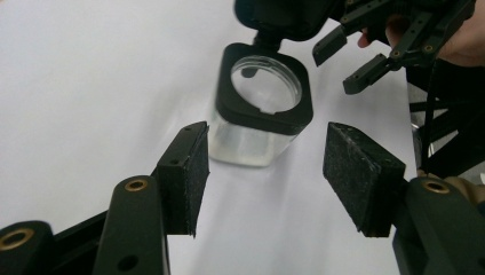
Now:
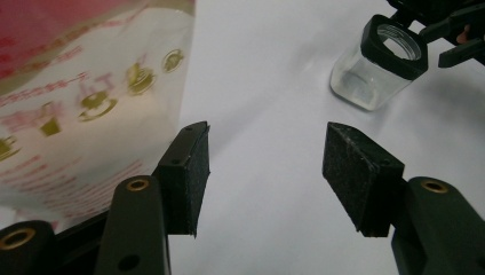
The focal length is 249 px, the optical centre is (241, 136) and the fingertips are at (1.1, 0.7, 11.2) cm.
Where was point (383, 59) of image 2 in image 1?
[251, 120]
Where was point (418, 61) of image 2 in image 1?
[295, 111]
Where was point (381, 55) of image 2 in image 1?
[246, 117]
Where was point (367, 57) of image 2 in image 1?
[232, 122]
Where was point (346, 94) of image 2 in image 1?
[227, 158]
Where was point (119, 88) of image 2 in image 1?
out of view
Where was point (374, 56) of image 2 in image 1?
[239, 120]
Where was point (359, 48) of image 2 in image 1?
[217, 113]
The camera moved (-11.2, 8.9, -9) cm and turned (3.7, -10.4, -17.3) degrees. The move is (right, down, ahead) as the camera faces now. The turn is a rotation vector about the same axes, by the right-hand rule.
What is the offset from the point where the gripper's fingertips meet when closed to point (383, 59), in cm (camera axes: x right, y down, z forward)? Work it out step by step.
Match in image 1: (251, 120)
Lens distortion: small
Without the rotation = (251, 120) rotated by (-3.7, 10.4, 17.3) degrees = (298, 146)
Parallax in y = 146 - 59 = 87 px
Pixels from centre = 146 - 136 = 10 px
Depth = (focal length * move down - pixels from centre * move ahead) / parallax = (249 * 8.9 - 10 * (-9)) / 87 = (2216.1 - (-90)) / 87 = 2306.1 / 87 = 26.5 cm
Right of the camera ≈ 15.3 cm
Down from the camera ≈ -8.4 cm
From the fingertips = (right, down, depth) - fingertips = (15.3, -8.4, 26.5) - (1.1, 0.7, 11.2) = (14.2, -9.1, 15.3) cm
Would the fingertips close on that exact spot? no
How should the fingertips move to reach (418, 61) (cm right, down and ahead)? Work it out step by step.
Match in image 1: (295, 111)
Lens distortion: small
Without the rotation = (295, 111) rotated by (-3.7, 10.4, 17.3) degrees = (347, 151)
Parallax in y = 151 - 61 = 90 px
Pixels from centre = 151 - 136 = 15 px
Depth = (focal length * move down - pixels from centre * move ahead) / parallax = (249 * 8.9 - 15 * (-9)) / 90 = (2216.1 - (-135)) / 90 = 2351.1 / 90 = 26.1 cm
Right of the camera ≈ 18.8 cm
Down from the camera ≈ -8.1 cm
From the fingertips = (right, down, depth) - fingertips = (18.8, -8.1, 26.1) - (1.1, 0.7, 11.2) = (17.7, -8.8, 14.9) cm
Would the fingertips close on that exact spot? no
